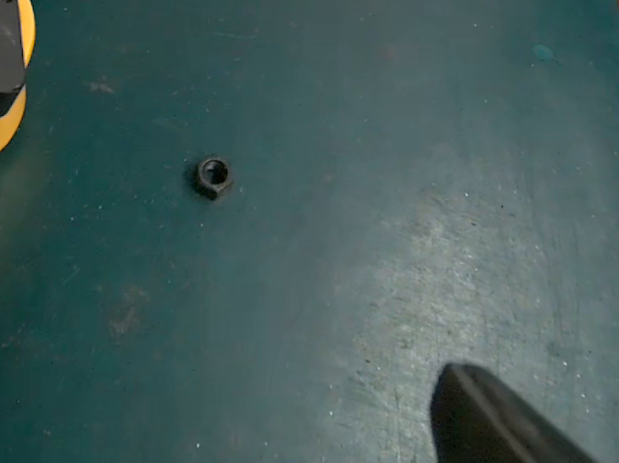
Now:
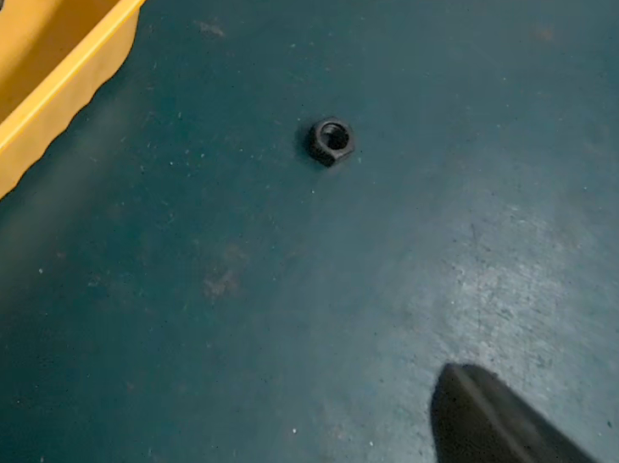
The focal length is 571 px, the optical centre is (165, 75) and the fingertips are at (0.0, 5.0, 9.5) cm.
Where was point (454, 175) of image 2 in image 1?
[322, 191]
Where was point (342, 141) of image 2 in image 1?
[222, 175]
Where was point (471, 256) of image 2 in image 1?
[341, 260]
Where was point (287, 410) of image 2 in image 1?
[189, 429]
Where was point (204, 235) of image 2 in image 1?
[106, 281]
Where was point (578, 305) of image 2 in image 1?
[433, 288]
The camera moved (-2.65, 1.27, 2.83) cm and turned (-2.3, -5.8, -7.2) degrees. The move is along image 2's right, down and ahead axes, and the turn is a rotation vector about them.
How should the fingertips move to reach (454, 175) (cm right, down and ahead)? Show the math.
In image 1: (322, 191)
Lens distortion: small
With the camera's turn undone = (322, 191) rotated by (2.3, 5.8, 7.2) degrees = (369, 194)
Disparity in x = 369 - 454 = -85 px
Pixels from centre = 369 - 165 = 204 px
Depth = (focal length * move right - pixels from centre * move ahead) / disparity = (571 * (-2.65) - 204 * 2.83) / (-85) = (-1513.15 - 577.32) / (-85) = -2090.47 / (-85) = 24.6 cm
Right of the camera ~ 12.5 cm
Down from the camera ~ 4.0 cm
Offset = (right, down, depth) - fingertips = (12.5, 4.0, 24.6) - (0.0, 5.0, 9.5) = (12.5, -1.0, 15.1) cm
Would closing now pinch that exact spot? no
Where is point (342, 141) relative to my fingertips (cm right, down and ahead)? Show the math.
In image 1: (222, 175)
Lens distortion: small
With the camera's turn undone = (222, 175) rotated by (2.3, 5.8, 7.2) degrees = (269, 163)
Disparity in x = 269 - 342 = -73 px
Pixels from centre = 269 - 165 = 104 px
Depth = (focal length * move right - pixels from centre * move ahead) / disparity = (571 * (-2.65) - 104 * 2.83) / (-73) = (-1513.15 - 294.32) / (-73) = -1807.47 / (-73) = 24.8 cm
Right of the camera ~ 7.6 cm
Down from the camera ~ 2.7 cm
Offset = (right, down, depth) - fingertips = (7.6, 2.7, 24.8) - (0.0, 5.0, 9.5) = (7.6, -2.3, 15.3) cm
Would closing now pinch that exact spot? no
